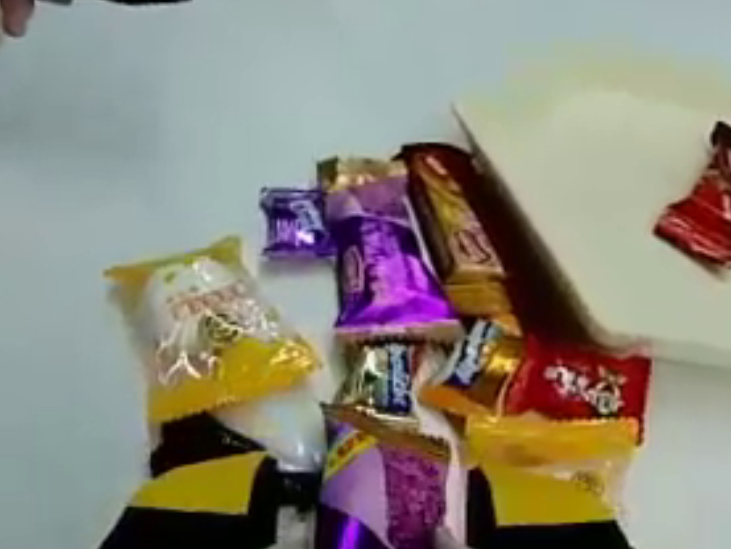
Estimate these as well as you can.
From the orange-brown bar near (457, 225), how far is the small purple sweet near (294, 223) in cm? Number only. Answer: 6.1
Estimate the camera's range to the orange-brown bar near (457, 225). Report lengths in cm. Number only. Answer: 19.7
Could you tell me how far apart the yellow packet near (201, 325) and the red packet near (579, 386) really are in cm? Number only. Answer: 11.6
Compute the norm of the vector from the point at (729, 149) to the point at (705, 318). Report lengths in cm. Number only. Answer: 10.4
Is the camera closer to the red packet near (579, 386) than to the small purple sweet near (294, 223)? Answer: Yes.
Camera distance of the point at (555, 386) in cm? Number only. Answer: 15.9
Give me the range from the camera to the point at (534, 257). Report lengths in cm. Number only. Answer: 19.2
